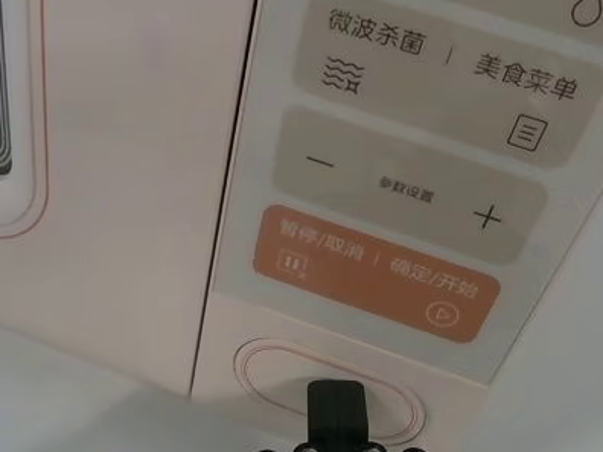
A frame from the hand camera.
Is the spot at (x=343, y=8) or the spot at (x=244, y=292) the nearer one? Answer in a sentence. Answer: The spot at (x=343, y=8) is the nearer one.
How far is the button at pixel (x=276, y=372) from where the picture was taken? Tell me briefly. Answer: Roughly 7.0 in.
How much distance separates the camera from the spot at (x=340, y=343)? Tell me briefly. Answer: Close to 6.4 in.
Is the spot at (x=308, y=38) at a shallower depth than the spot at (x=509, y=391)? Answer: Yes
Depth reading at the spot at (x=466, y=133)? Tell me briefly. Answer: 4.8 in.
Depth estimate for the spot at (x=105, y=207), please. Tell me briefly. Answer: Depth: 6.3 in.
For the log: distance between the button at pixel (x=276, y=372) and the spot at (x=466, y=133)? Tell me briefly. Answer: About 3.6 in.
